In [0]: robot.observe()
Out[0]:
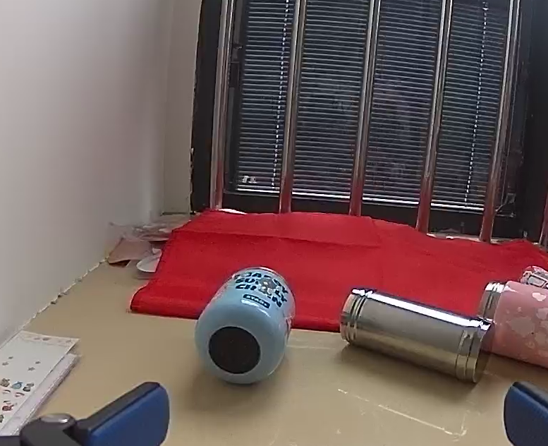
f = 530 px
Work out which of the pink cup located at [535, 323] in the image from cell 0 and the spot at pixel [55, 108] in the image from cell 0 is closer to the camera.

Should be the pink cup located at [535, 323] in the image from cell 0.

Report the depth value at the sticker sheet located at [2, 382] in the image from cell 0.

About 43.1 centimetres.

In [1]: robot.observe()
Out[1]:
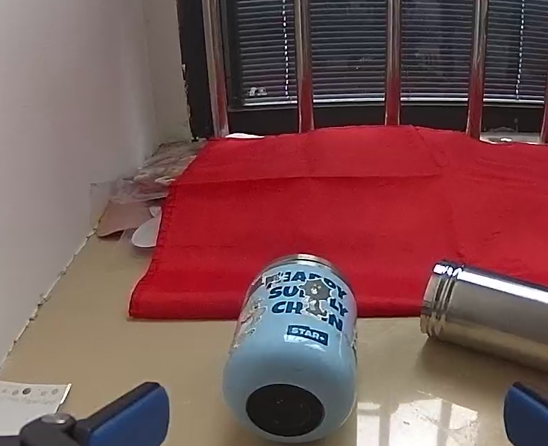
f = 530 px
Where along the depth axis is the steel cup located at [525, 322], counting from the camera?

Depth: 33.6 centimetres.

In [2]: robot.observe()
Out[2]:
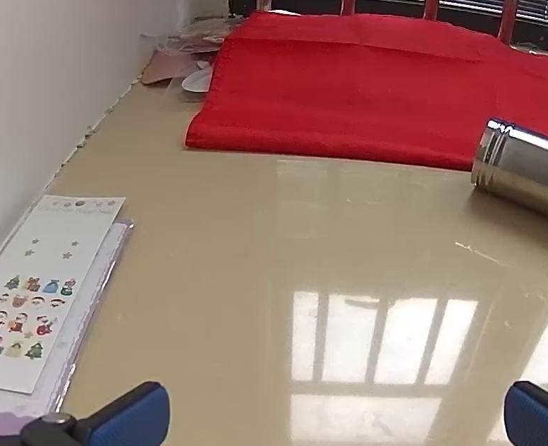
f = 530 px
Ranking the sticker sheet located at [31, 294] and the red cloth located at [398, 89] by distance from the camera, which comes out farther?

The farther one is the red cloth.

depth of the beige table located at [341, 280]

33.9 centimetres.

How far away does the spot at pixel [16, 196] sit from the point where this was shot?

Around 38.7 centimetres.

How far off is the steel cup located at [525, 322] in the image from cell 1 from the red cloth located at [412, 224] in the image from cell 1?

~20.9 centimetres

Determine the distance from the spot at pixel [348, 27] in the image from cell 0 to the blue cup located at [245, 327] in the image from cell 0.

Close to 74.1 centimetres.

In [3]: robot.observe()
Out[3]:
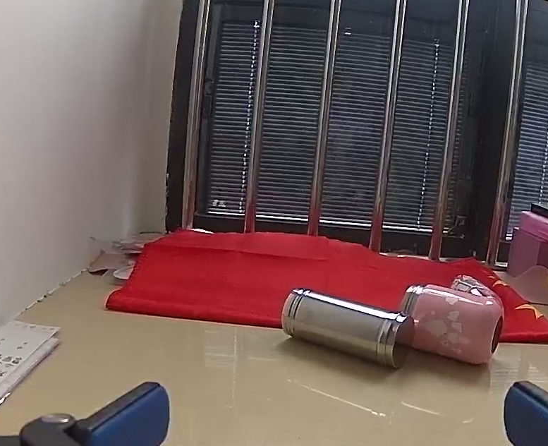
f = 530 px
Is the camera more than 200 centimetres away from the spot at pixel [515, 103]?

No

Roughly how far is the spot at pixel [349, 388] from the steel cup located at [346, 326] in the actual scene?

~8.3 centimetres

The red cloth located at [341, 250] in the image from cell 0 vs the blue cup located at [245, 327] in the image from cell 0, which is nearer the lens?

The blue cup, it seems.

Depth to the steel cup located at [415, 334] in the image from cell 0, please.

The camera is 49.6 centimetres from the steel cup located at [415, 334] in the image from cell 0.

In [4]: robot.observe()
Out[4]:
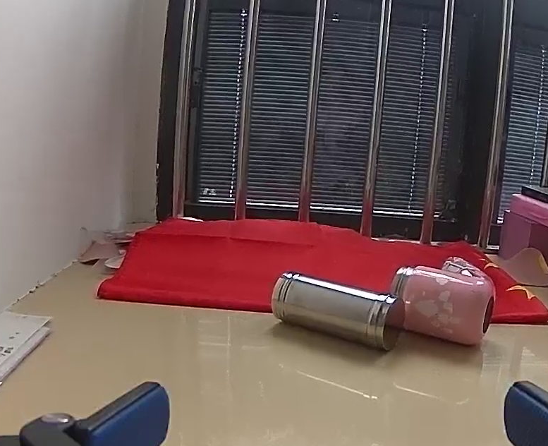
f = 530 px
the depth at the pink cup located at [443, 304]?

That's 58.7 centimetres.

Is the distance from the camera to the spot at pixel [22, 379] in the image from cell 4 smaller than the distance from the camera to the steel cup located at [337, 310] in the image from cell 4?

Yes

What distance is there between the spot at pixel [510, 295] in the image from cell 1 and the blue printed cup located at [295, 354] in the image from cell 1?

17.0 centimetres

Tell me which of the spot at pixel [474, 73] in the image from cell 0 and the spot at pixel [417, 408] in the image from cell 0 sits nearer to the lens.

the spot at pixel [417, 408] in the image from cell 0

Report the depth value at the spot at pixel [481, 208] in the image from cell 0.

The camera is 106.0 centimetres from the spot at pixel [481, 208] in the image from cell 0.

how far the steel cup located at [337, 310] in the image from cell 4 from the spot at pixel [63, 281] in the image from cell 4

About 44.1 centimetres, straight-line.

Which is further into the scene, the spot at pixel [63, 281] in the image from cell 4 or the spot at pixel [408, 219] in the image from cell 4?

The spot at pixel [408, 219] in the image from cell 4 is further away.

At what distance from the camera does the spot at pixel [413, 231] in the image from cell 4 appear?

Approximately 118.2 centimetres.

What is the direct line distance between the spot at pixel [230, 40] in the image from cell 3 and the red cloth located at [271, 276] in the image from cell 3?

About 59.6 centimetres.

